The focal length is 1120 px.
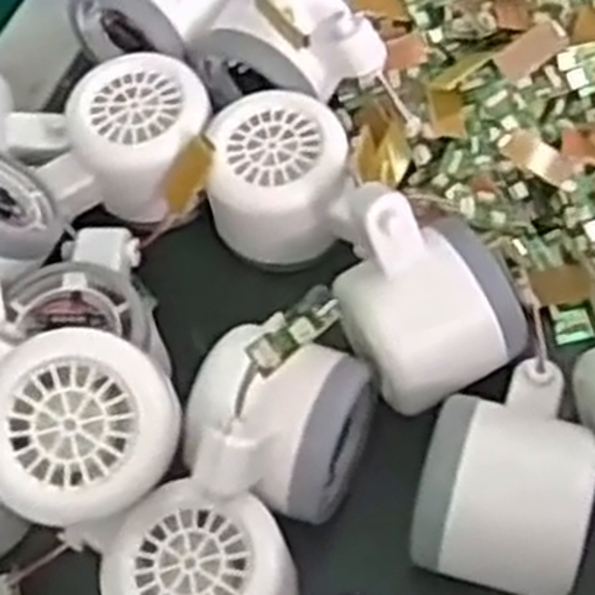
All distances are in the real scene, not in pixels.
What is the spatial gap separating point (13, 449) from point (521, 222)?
221 mm

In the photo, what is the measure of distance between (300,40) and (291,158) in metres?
0.052

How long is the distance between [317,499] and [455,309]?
80mm

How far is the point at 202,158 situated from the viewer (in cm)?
43.1

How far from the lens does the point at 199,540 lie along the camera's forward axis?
37.0 centimetres

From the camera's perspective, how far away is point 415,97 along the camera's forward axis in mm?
479

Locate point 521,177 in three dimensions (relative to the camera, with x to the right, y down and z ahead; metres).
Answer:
(0.093, -0.050, 0.458)

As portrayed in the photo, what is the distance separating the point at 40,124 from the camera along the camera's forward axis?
47.5 cm

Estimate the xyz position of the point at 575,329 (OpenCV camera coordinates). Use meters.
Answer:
(0.110, 0.013, 0.442)

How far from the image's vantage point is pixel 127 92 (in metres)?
0.453

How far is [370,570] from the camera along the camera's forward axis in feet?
1.337

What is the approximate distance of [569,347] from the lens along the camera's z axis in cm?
44.1

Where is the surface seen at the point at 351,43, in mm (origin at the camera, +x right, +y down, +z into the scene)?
(22, -102, 443)

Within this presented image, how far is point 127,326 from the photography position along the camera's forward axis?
0.409 m

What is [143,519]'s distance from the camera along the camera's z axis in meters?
0.376

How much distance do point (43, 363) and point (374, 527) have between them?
139 millimetres
